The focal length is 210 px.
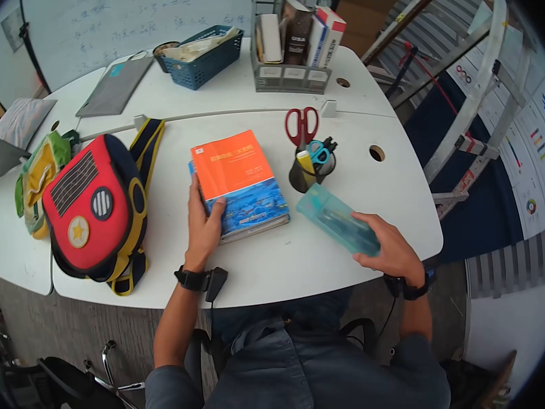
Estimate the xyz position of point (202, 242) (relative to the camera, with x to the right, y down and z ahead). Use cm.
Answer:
(-12.2, 6.7, 34.9)

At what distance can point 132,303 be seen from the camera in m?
0.37

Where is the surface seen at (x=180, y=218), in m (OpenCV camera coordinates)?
(-0.209, 0.033, 0.448)

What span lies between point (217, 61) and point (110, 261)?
0.64m

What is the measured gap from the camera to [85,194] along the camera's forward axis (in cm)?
28.9

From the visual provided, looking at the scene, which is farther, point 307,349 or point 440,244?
point 440,244

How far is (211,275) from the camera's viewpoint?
36.2 cm

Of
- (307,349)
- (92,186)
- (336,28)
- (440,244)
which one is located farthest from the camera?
(440,244)

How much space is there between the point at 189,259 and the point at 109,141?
12.07 inches

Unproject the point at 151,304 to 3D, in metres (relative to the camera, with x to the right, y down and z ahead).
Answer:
(-0.280, 0.238, 0.391)

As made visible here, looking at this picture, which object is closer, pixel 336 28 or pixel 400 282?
pixel 400 282

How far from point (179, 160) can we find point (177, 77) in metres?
0.31

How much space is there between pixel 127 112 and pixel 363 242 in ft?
2.43

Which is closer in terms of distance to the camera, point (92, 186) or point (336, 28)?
point (92, 186)

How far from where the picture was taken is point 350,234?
1.265ft

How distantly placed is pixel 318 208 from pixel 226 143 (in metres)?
0.24

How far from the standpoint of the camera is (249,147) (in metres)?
0.44

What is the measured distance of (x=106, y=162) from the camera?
297mm

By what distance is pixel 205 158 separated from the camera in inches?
16.64

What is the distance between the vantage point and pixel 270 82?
1.865ft

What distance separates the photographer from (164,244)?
0.42m

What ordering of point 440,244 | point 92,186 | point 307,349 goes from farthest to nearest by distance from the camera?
point 440,244
point 307,349
point 92,186

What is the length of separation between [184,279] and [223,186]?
194 millimetres
